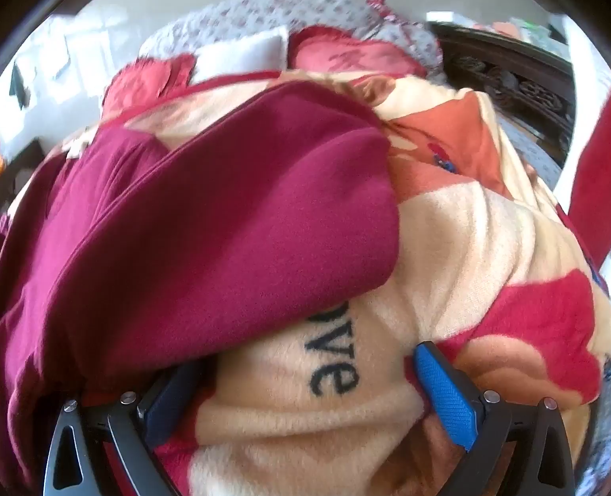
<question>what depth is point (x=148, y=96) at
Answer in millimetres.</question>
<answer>Roughly 510 mm.</answer>
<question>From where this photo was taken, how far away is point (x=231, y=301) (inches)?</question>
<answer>Roughly 3.1 in.</answer>
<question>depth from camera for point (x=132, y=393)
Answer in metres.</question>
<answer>Roughly 0.060 m.</answer>
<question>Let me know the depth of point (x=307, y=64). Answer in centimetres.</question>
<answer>Roughly 59.0 cm.</answer>
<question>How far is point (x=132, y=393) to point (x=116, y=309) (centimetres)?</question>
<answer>Roughly 3.2 cm.</answer>
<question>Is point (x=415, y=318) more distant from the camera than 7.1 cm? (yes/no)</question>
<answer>Yes.</answer>
